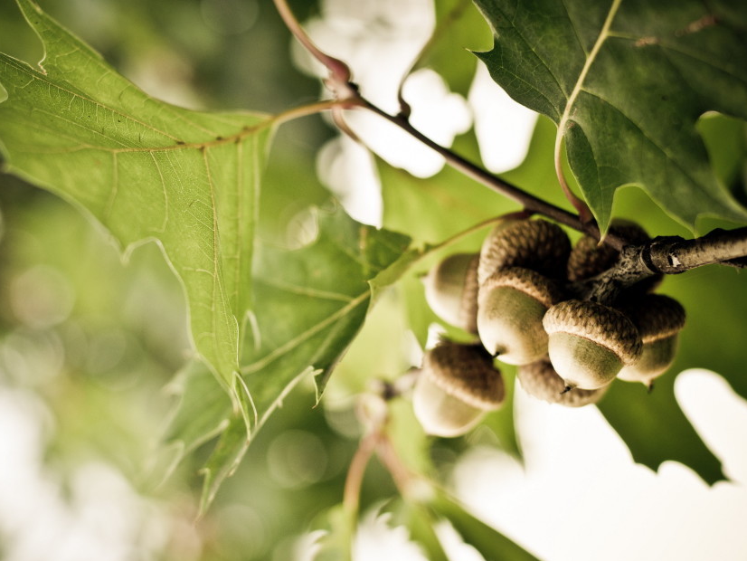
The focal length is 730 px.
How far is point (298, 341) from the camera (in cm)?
14.7
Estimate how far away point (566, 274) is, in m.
0.128
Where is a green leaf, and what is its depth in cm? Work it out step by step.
Pixel: (293, 331)
Opposite edges: (204, 506), (371, 228)
Apparent size = sqrt((371 - 204)**2 + (506 - 228)**2) = 324 px
True size ~ 6.6 cm
Distance from the camera = focal length * true size / apparent size = 730 * 6.6 / 324 = 14.9 cm
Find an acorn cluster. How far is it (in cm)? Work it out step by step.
Pixel: (538, 325)
Opposite edges: (425, 355), (674, 299)
Apparent size = sqrt((674 - 425)**2 + (355 - 299)**2) = 255 px
True size ~ 4.2 cm
Distance from the camera = focal length * true size / apparent size = 730 * 4.2 / 255 = 12.0 cm
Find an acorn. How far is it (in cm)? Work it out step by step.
Pixel: (590, 343)
Opposite edges: (544, 321), (635, 362)
Apparent size = sqrt((635 - 544)**2 + (362 - 321)**2) = 100 px
True size ~ 1.5 cm
Distance from the camera = focal length * true size / apparent size = 730 * 1.5 / 100 = 10.9 cm
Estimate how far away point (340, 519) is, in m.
0.209
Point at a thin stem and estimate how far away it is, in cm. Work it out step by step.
Pixel: (496, 181)
Opposite edges: (353, 105), (621, 247)
Apparent size = sqrt((621 - 353)**2 + (247 - 105)**2) = 303 px
True size ~ 5.3 cm
Distance from the camera = focal length * true size / apparent size = 730 * 5.3 / 303 = 12.8 cm
